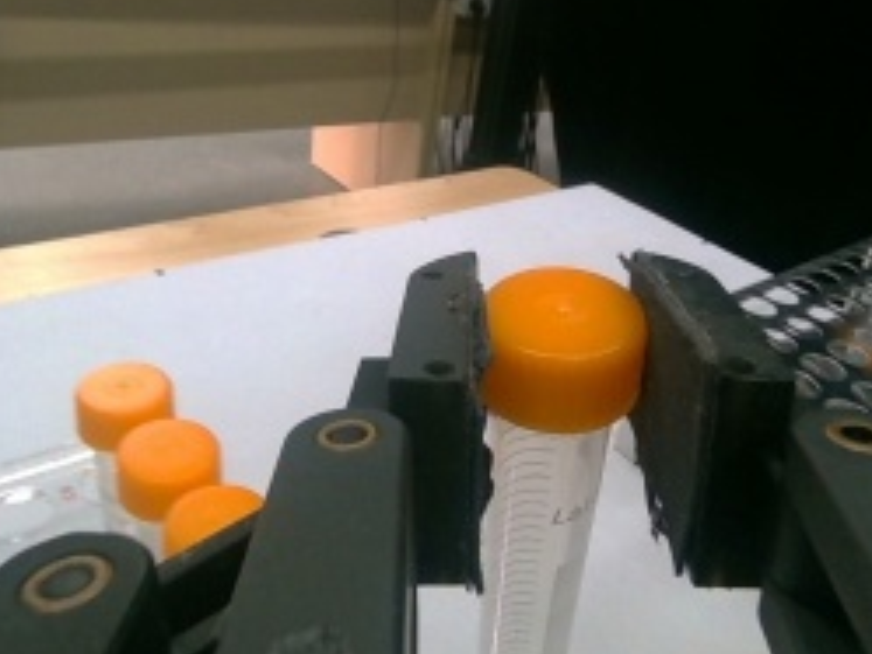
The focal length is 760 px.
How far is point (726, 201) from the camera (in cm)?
127.4
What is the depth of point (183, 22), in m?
1.477
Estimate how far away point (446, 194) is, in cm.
67.4
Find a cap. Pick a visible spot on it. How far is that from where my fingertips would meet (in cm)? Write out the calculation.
Where the fingertips would meet: at (542, 321), depth ≈ 11.2 cm
Cap: at (169, 449), depth ≈ 15.9 cm
Ahead = object depth - fingertip depth = 15.9 - 11.2 = 4.7 cm
Right of the fingertips ≈ -7.4 cm
Down from the fingertips ≈ 2.8 cm
Straight-line distance = √(ahead² + right² + down²) = √(4.7² + (-7.4)² + 2.8²) = 9.2 cm
